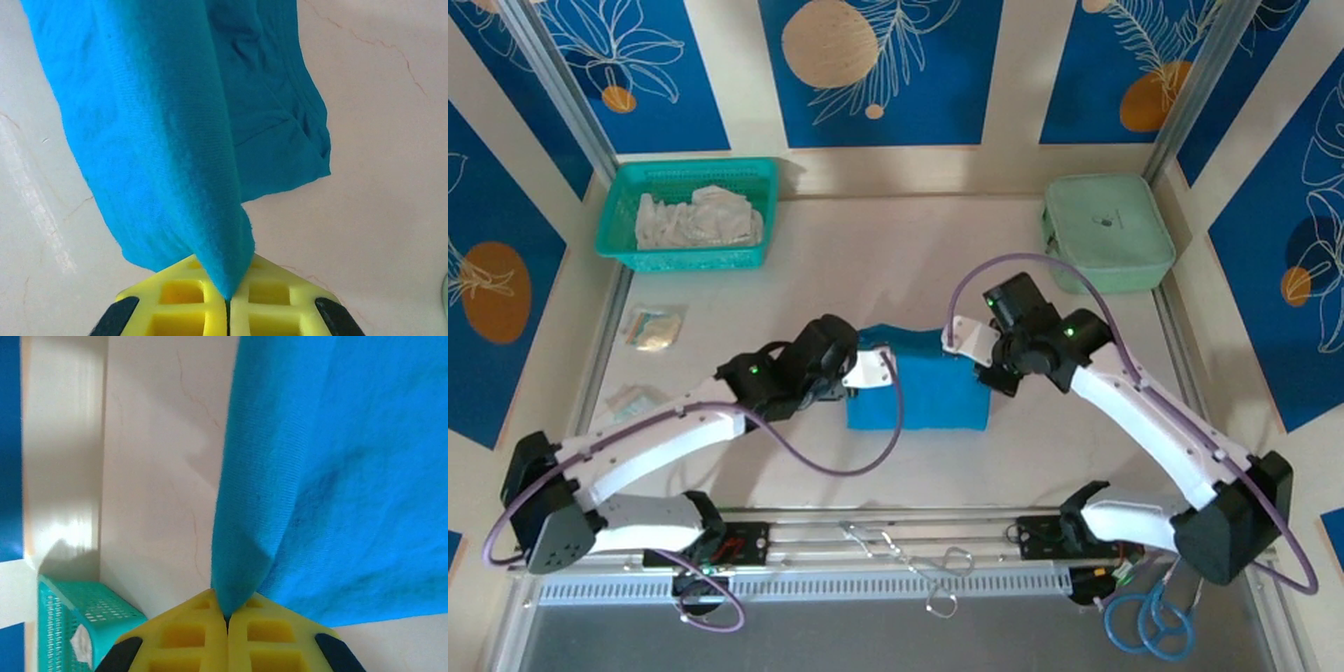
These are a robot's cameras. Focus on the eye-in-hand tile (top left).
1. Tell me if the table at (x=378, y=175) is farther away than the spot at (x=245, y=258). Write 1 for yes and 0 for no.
1
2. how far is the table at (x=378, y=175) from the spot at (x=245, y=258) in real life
Roughly 0.28 m.
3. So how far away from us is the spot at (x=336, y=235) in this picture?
Around 0.29 m.
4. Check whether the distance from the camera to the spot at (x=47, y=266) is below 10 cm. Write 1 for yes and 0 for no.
0
